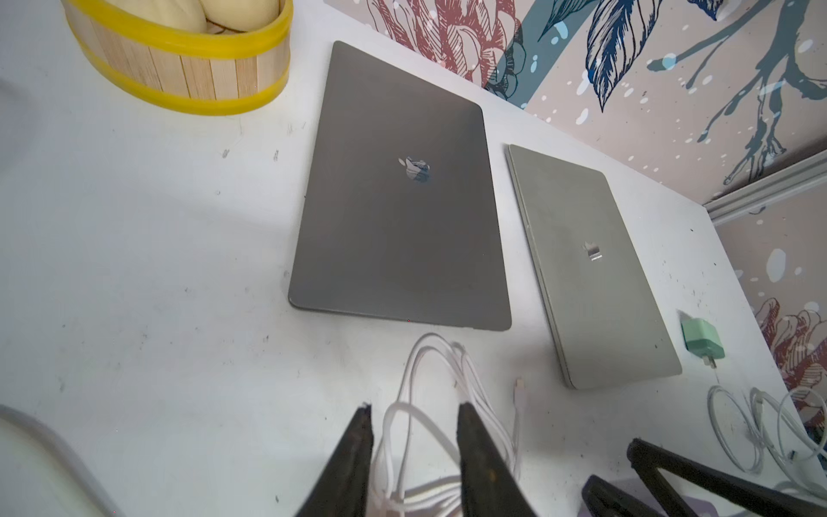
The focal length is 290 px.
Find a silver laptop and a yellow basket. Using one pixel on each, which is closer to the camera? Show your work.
Silver laptop: at (610, 334), depth: about 34.2 cm
Yellow basket: at (202, 74), depth: about 22.5 cm
Comparison: 22.5 < 34.2
Closer: yellow basket
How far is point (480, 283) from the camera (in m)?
0.292
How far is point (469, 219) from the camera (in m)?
0.320
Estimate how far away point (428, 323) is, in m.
0.256
